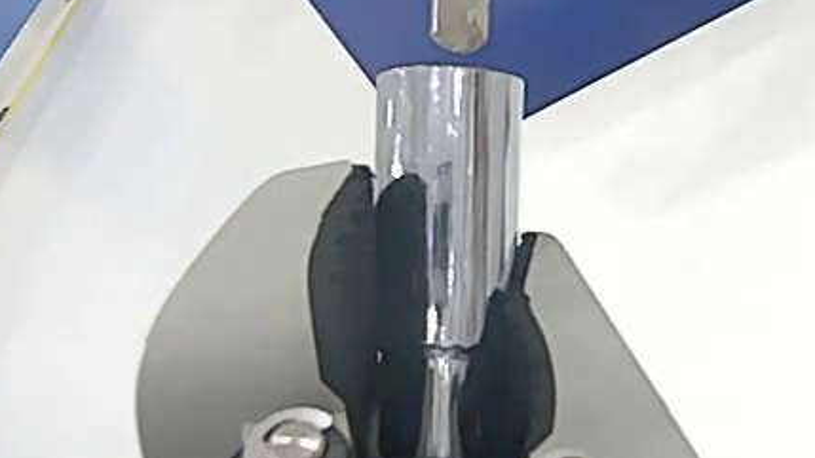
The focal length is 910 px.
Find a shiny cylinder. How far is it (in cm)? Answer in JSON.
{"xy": [451, 128], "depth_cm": 11.9}
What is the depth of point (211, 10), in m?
3.57
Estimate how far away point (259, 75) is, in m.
2.81
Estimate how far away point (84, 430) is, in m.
1.96
